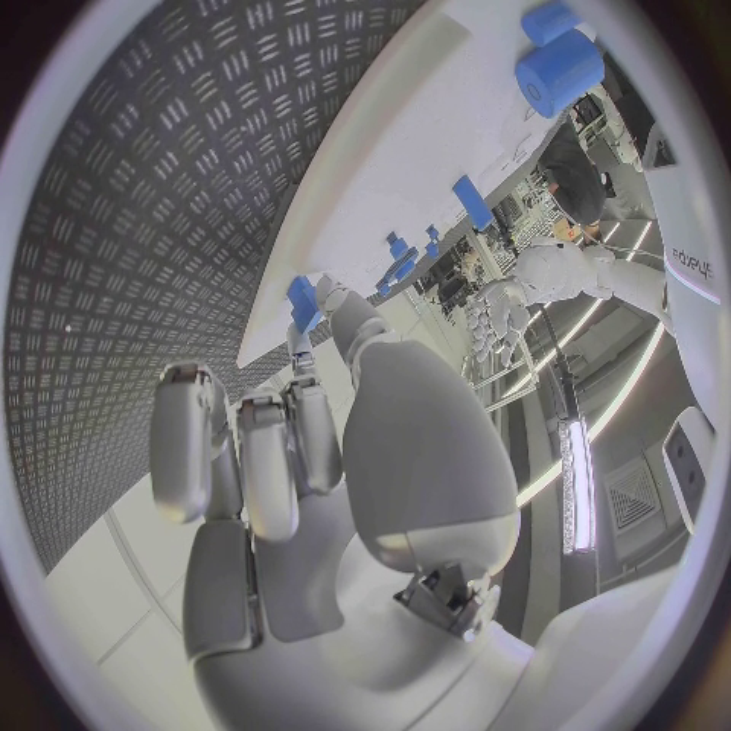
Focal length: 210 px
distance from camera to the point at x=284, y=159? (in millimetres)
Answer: 63 mm
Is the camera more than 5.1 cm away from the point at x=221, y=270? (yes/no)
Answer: yes
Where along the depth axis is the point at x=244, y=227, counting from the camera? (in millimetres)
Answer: 77 mm
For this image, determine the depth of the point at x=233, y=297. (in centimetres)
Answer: 10.9 cm
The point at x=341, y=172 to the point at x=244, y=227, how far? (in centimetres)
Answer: 4.7 cm
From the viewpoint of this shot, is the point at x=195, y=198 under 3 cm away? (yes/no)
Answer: no
